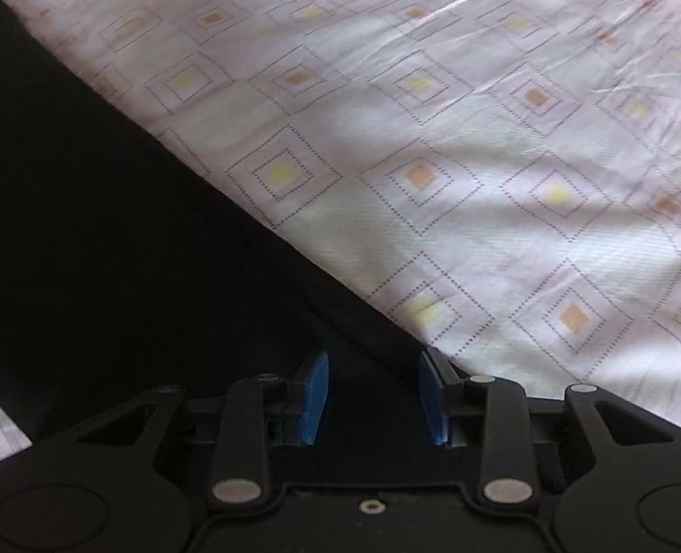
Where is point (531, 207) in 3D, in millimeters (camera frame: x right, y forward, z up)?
(82, 183, 29)

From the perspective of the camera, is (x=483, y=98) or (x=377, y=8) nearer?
(x=483, y=98)

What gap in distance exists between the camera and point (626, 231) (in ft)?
0.57

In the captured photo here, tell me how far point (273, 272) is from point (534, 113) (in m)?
0.14

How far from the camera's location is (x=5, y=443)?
17.0 centimetres

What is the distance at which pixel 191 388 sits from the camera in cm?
16.7

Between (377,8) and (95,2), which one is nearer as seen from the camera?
(377,8)

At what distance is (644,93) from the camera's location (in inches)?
7.84

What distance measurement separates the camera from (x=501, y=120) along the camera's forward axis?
200 millimetres

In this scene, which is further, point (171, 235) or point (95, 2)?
point (95, 2)

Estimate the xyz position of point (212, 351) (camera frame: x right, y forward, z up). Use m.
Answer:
(-0.050, 0.172, -0.029)

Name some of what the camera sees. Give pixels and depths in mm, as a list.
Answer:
- bed (487,163): 192 mm
- black pants (72,238): 199 mm

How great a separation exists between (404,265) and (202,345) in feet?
0.28

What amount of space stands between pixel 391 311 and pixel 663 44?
24.7cm

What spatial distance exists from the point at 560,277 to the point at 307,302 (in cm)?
10.2

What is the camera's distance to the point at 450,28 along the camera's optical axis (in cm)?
22.6

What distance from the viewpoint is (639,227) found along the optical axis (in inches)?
6.82

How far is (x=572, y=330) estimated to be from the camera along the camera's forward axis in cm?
16.2
